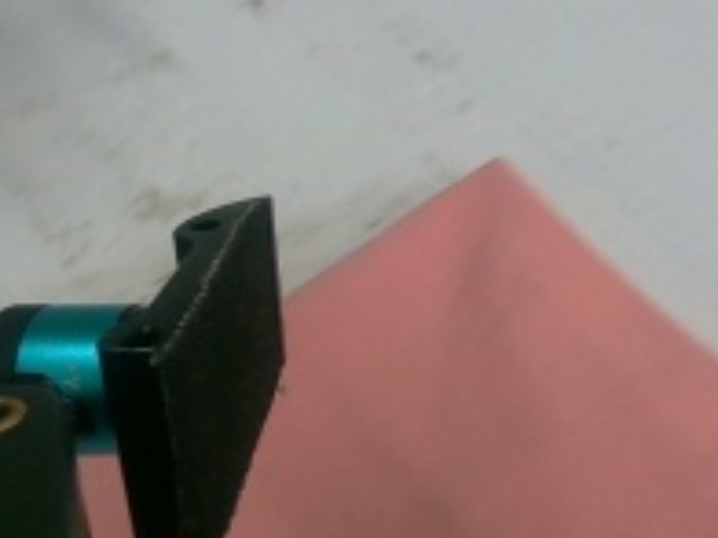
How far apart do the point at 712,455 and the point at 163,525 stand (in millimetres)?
170

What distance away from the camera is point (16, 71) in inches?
11.85

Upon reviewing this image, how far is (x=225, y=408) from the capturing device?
0.304 feet

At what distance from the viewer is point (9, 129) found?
28.1 cm

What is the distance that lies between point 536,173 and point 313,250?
3.34 inches

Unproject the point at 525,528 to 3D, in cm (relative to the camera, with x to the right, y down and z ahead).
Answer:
(4.0, 6.2, 18.7)

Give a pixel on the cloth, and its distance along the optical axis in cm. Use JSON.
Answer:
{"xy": [536, 495], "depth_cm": 19.3}

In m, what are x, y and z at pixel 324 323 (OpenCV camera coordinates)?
(-0.009, 0.016, 0.227)

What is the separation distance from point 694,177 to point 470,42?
104 millimetres

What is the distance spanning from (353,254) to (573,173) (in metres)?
0.09

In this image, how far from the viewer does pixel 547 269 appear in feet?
0.78

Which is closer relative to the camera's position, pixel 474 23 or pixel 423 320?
pixel 423 320

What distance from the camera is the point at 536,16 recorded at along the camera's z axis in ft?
1.09

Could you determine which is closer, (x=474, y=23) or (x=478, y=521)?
(x=478, y=521)

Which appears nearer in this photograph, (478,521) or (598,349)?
(478,521)

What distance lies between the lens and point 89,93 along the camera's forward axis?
294 mm

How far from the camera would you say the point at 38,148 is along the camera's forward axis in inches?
10.83

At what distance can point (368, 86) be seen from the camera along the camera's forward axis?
298mm
